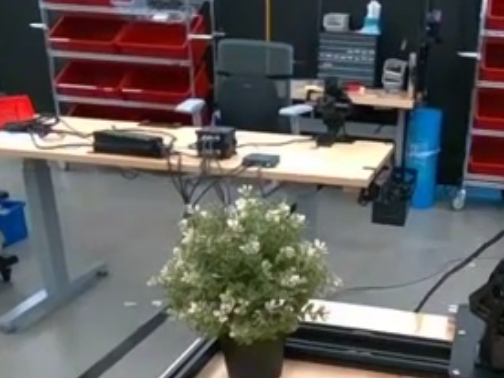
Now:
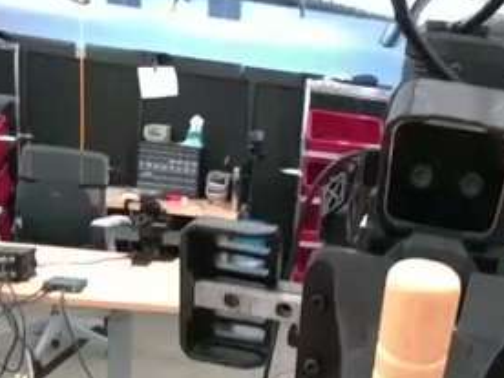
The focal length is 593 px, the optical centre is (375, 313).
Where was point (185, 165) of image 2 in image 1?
[362, 53]
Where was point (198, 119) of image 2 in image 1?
[375, 4]
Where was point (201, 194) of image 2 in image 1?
[378, 83]
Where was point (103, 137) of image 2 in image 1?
[286, 32]
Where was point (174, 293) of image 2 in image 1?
[355, 169]
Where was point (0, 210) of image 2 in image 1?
[203, 103]
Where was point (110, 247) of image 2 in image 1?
[296, 133]
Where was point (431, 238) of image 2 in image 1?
out of view
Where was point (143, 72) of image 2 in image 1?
out of view
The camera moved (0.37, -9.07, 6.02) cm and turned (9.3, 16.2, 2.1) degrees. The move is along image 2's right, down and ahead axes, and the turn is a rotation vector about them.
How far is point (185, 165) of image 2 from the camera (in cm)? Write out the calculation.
In image 1: (362, 53)
Lens distortion: small
Corrected for the turn = (362, 53) rotated by (-9.3, -16.2, -2.1) degrees = (186, 156)
Parallax in y = 156 - 165 = -9 px, too small to triangulate
Depth ≈ 454.7 cm
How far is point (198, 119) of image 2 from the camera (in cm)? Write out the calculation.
In image 1: (375, 4)
Lens distortion: small
Corrected for the turn = (375, 4) rotated by (-9.3, -16.2, -2.1) degrees = (199, 111)
Parallax in y = 111 - 119 = -8 px, too small to triangulate
Depth ≈ 455.6 cm
